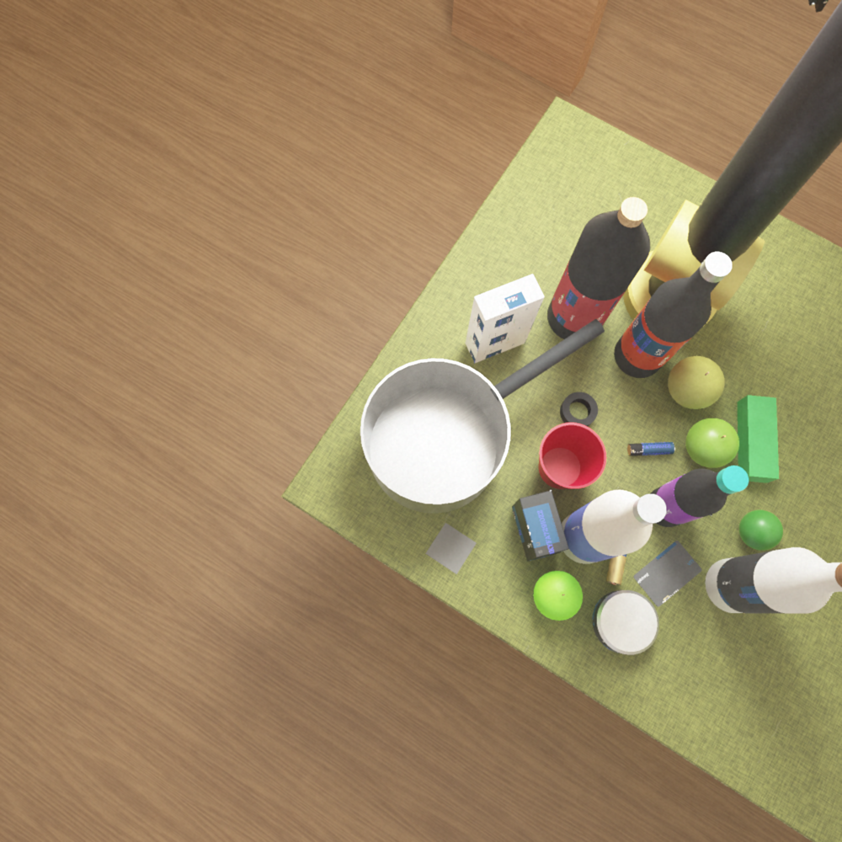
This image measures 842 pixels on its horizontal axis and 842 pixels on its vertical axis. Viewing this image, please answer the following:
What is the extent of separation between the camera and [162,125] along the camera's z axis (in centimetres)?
193.4

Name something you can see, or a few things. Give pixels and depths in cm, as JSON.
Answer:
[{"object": "bottle", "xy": [600, 268], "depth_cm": 89.1}]

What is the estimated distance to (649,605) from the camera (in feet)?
3.220

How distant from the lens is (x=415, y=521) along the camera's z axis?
1042 millimetres

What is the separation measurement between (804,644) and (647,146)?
2.672 ft

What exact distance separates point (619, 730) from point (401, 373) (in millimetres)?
1035

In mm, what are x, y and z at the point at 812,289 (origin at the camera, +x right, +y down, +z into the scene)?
(623, -210, 1144)

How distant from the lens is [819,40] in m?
0.673

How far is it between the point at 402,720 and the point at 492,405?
34.46 inches

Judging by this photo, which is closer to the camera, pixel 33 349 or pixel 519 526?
pixel 519 526

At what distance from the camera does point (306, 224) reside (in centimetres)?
186.4

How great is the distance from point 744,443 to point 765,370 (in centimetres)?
13.5

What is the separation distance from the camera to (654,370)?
1075 millimetres

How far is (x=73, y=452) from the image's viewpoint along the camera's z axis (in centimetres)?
170.2

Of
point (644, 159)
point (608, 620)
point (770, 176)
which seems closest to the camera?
point (770, 176)

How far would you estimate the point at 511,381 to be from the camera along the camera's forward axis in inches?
38.32

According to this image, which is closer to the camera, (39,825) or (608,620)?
(608,620)

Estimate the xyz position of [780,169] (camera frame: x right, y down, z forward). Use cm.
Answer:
(38.9, -27.2, 77.7)
